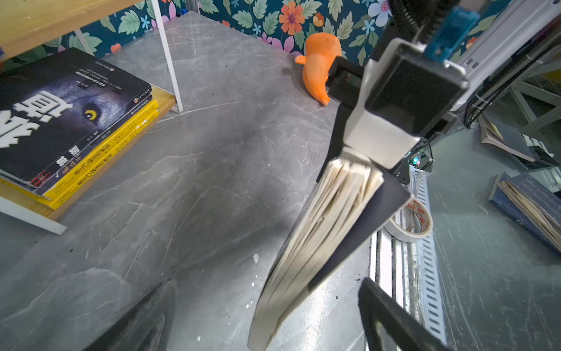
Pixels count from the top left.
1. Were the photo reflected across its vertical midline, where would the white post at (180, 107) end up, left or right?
right
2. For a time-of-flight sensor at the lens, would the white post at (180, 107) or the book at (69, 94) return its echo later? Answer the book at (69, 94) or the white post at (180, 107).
the white post
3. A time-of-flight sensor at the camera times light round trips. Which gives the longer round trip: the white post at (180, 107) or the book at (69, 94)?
the white post
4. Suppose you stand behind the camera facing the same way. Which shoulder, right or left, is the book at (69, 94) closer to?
left
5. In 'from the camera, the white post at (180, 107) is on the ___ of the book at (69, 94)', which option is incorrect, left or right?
left
